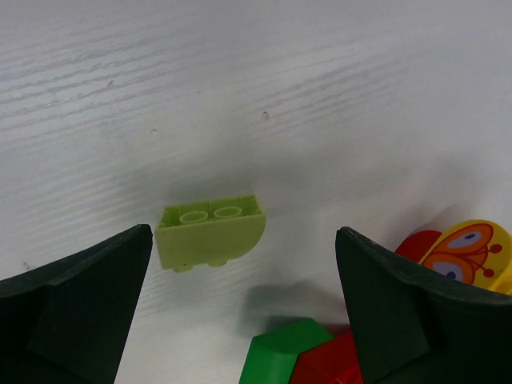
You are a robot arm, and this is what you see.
How far apart sideways are the gripper tips and the green brick near x=274, y=351, and in what direction? Report lengths in cm.
Roughly 1.7 cm right for the green brick near x=274, y=351.
Could you estimate how far the green brick near x=274, y=351 is from the camera? Report lengths in cm.
The green brick near x=274, y=351 sits about 15.4 cm away.
